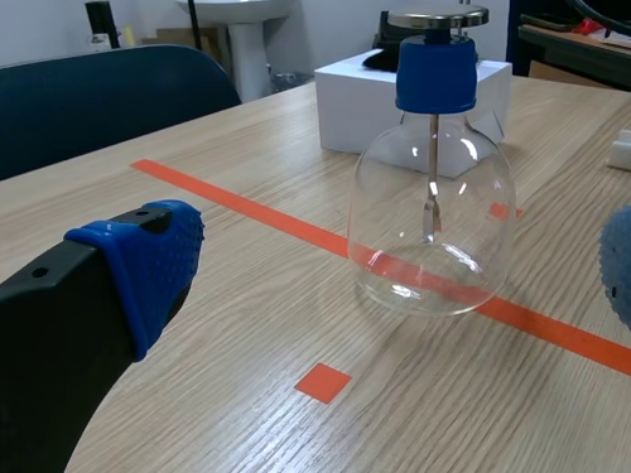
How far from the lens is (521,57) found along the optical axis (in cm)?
117.1

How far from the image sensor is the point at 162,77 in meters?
0.626

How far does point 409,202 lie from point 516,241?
0.133 metres

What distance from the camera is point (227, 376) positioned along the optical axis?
241mm

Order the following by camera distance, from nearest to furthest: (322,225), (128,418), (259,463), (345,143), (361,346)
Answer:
(259,463), (128,418), (361,346), (322,225), (345,143)

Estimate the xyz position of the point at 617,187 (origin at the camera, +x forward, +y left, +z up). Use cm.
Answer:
(39.5, -25.3, 4.1)

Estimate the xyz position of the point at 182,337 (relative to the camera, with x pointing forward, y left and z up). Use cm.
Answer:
(26.8, 7.0, -5.3)

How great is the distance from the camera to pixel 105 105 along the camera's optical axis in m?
0.588

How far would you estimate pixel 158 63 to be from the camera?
0.625 metres

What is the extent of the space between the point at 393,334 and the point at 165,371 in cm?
11.5

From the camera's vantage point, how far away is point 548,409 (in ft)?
0.692

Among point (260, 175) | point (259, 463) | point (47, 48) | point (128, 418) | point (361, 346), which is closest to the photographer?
point (259, 463)

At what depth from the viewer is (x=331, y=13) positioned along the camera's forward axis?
7.969 feet

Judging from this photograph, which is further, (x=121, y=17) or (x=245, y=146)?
(x=121, y=17)

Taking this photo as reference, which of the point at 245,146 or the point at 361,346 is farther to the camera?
the point at 245,146

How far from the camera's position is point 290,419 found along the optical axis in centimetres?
21.7

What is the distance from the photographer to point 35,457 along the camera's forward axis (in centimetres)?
7.0

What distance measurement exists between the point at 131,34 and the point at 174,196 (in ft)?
7.223

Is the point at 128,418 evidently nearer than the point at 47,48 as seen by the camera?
Yes

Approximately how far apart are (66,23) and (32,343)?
6.810ft

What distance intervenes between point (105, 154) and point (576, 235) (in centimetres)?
43.7

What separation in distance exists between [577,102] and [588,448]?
1.748 feet

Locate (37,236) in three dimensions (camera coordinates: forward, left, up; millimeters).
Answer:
(371, 200, 0)
